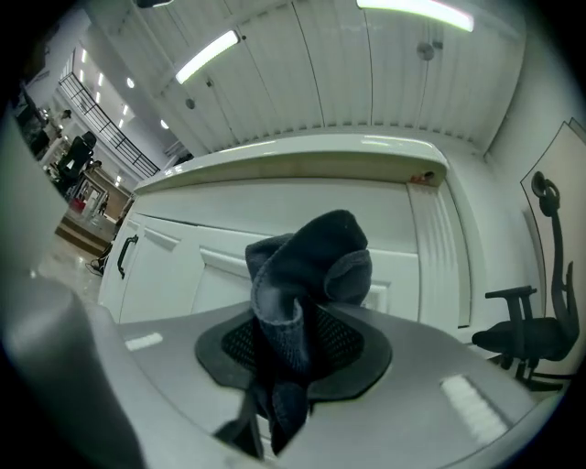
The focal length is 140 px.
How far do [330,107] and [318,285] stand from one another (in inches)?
90.71

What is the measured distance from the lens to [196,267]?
0.151 meters

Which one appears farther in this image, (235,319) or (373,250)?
(373,250)

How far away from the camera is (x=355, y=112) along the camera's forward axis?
1438 mm

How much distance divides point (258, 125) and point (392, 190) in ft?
8.617

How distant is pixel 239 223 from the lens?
164 millimetres

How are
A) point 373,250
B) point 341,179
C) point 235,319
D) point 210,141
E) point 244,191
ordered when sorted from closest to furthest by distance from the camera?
point 235,319 → point 373,250 → point 341,179 → point 244,191 → point 210,141

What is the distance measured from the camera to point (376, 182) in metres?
0.143

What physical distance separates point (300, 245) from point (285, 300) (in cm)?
3.7

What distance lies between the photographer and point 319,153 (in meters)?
0.145

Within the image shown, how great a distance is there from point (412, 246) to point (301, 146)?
16.3 centimetres

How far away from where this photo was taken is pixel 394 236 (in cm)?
11.1

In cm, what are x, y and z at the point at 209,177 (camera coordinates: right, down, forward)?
(-15.8, -10.2, 22.3)

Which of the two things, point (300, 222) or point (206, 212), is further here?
point (206, 212)

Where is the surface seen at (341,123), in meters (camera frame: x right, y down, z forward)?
(0.710, -1.608, 1.658)

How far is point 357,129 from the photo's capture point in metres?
1.569

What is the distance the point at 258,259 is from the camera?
4.29 inches
